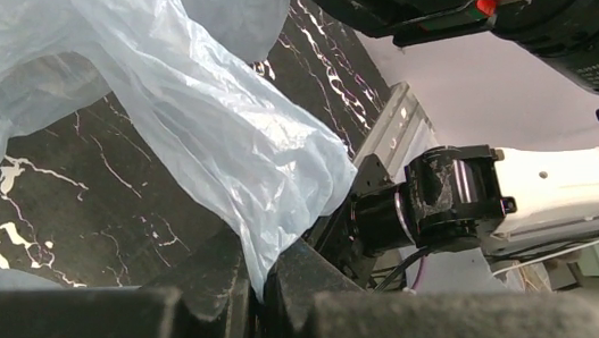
Pixel (450, 162) is how far from the camera?

about 0.433 m

Pixel (530, 75) is how far from the camera?

about 0.661 m

Pixel (340, 219) is how far from the camera?

about 0.491 m

Pixel (240, 216) is how far from the camera?

about 0.099 m

Pixel (259, 142) is how far from the camera?

about 0.098 m

Pixel (425, 92) is how far from the camera?

about 0.734 m

In three-dimensional space, how far apart are pixel (240, 216) and pixel (450, 162)?

about 0.363 m

So how far is pixel (93, 220) from pixel (340, 219)?

about 0.255 m

